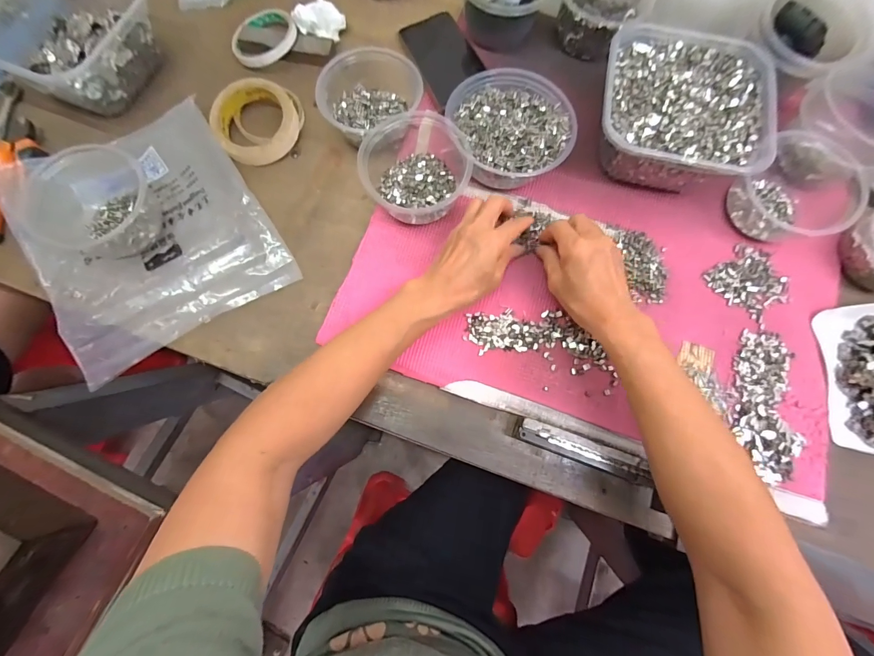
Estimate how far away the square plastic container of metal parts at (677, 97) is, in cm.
42.0
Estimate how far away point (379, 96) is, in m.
0.400
